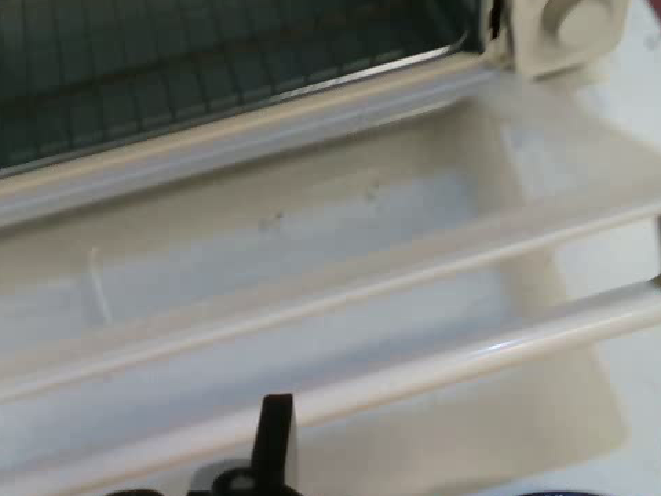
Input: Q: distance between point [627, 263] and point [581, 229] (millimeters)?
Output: 179
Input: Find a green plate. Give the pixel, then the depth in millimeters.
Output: can't see any green plate
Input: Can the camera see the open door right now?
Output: yes
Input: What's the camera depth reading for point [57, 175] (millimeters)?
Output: 537
